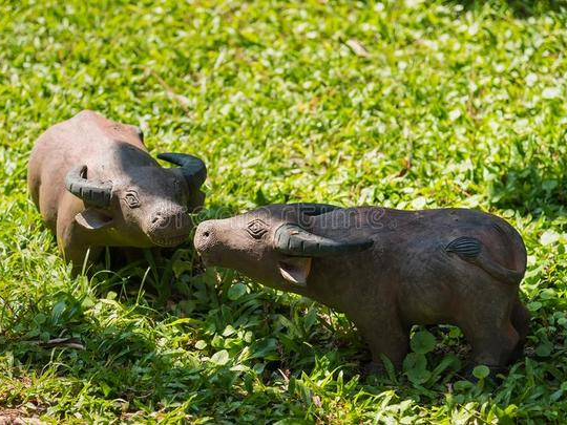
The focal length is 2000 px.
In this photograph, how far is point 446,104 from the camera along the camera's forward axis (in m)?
18.5

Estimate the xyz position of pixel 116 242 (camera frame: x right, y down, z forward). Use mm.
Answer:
(-1186, 216, 14143)

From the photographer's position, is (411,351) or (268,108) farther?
(268,108)

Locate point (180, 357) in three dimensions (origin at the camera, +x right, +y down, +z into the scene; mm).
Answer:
(-676, 948, 13059)

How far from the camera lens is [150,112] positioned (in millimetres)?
19197

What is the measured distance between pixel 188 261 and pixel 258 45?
6.41m

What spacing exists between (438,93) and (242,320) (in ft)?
18.7

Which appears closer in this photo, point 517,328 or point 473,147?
point 517,328

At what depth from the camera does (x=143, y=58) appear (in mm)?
20681

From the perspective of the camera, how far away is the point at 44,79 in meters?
20.0

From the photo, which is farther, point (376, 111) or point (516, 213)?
point (376, 111)

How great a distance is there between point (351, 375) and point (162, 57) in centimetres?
839

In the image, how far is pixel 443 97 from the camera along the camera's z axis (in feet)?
61.2

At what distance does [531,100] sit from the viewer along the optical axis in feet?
59.8

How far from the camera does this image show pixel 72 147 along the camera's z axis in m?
14.9

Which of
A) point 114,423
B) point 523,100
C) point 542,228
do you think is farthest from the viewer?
point 523,100

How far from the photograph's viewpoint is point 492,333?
11959 millimetres

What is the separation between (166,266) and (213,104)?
4.94 m

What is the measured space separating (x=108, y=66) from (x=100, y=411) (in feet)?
29.0

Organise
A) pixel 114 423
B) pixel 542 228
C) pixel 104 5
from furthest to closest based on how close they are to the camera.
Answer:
pixel 104 5 → pixel 542 228 → pixel 114 423

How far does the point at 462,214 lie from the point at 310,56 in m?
8.28

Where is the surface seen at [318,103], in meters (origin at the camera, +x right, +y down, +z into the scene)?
(0.34, -1.04, 19.05)

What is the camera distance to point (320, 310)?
1399 centimetres
